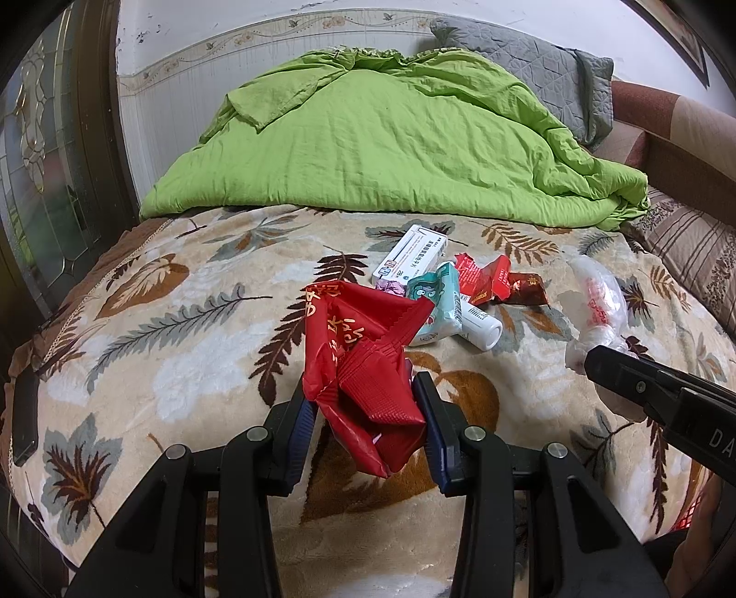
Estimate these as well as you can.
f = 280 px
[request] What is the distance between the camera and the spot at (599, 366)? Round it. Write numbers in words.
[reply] ten centimetres
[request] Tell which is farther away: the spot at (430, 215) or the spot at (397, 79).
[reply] the spot at (397, 79)
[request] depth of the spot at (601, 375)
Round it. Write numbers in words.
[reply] ten centimetres
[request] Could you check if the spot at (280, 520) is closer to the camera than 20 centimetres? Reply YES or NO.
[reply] YES
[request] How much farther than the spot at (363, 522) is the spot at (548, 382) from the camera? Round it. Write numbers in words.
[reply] seven centimetres
